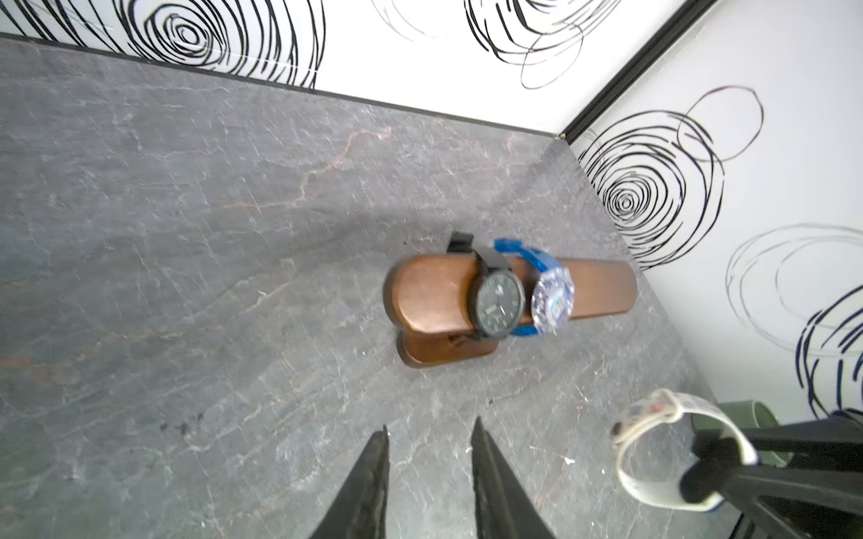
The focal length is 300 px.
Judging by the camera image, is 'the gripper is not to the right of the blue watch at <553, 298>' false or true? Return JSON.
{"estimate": "true"}

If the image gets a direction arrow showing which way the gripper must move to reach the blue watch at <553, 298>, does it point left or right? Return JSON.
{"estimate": "right"}

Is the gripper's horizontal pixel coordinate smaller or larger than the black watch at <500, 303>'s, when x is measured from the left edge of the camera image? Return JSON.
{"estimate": "smaller"}

